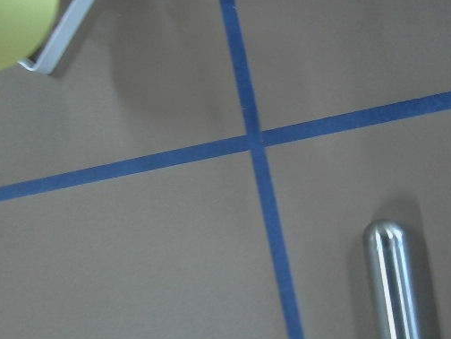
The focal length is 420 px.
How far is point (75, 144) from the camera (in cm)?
28.4
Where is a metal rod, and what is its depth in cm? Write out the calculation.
Pixel: (386, 239)
Opposite edges: (373, 292), (411, 286)
Span in the image = √((411 - 373)² + (292 - 286)²) = 38 px
True span ≈ 2.1 cm
Distance = focal length · true span / span in the image = 420 · 2.1 / 38 = 23.2 cm
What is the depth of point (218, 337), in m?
0.265
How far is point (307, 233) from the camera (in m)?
0.252
